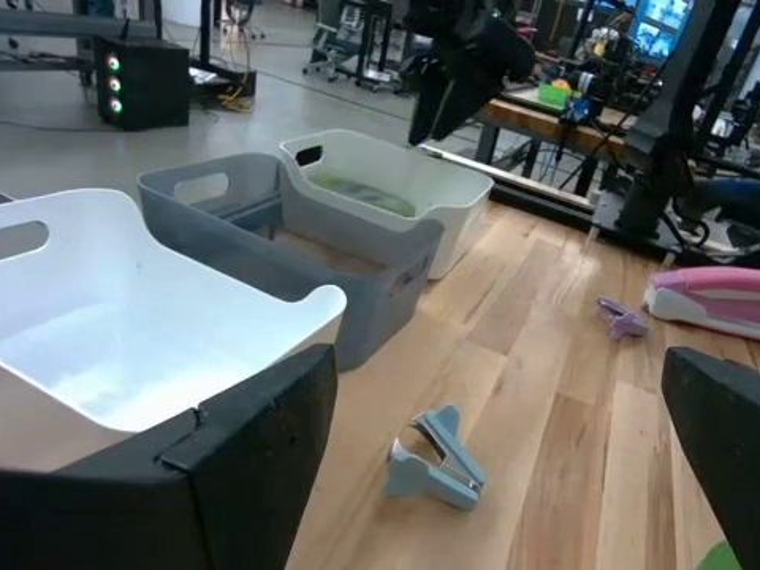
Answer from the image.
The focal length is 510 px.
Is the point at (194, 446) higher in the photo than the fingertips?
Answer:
No.
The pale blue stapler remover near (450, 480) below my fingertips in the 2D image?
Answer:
Yes.
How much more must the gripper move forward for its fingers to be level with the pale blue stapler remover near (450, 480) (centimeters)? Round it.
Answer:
Still 13 centimeters.
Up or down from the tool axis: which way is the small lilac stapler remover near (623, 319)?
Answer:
Move the gripper down.
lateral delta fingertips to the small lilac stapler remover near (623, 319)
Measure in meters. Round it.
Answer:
It comes to 0.15 meters right.
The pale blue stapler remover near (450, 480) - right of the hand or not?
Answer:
No
